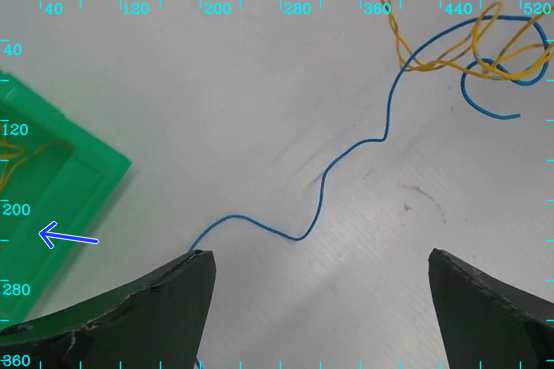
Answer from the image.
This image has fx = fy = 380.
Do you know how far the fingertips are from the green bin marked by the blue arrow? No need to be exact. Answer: 16 cm
